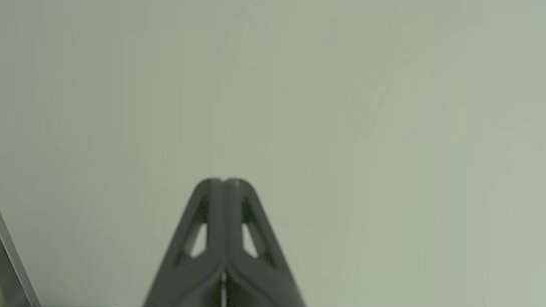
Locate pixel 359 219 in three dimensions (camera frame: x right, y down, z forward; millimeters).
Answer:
(128, 99, 747)

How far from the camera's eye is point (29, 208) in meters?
0.731

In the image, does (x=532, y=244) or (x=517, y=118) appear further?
(x=532, y=244)

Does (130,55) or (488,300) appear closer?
(130,55)

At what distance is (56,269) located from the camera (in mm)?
805

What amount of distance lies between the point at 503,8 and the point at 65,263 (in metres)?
0.731

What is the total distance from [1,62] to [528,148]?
688mm

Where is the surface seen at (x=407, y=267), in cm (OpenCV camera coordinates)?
(21.2, 18.1, 80.2)

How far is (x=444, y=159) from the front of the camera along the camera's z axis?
682 mm

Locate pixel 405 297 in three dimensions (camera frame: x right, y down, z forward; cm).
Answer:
(22.1, 24.1, 84.4)

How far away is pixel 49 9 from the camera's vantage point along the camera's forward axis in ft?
1.844

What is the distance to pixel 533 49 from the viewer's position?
59.2 centimetres

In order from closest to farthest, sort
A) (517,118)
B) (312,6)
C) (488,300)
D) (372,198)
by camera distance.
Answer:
(312,6), (517,118), (372,198), (488,300)

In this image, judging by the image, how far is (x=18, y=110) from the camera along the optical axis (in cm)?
63.4

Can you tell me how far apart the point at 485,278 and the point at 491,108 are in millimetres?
315

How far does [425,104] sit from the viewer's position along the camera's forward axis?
2.084ft

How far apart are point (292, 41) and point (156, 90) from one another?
7.20 inches

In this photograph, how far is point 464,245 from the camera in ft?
2.530

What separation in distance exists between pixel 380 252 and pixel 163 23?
476mm

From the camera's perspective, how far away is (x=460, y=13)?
22.45 inches

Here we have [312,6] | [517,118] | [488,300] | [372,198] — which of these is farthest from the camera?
[488,300]

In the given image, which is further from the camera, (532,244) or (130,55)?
(532,244)

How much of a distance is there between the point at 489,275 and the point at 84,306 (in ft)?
2.266
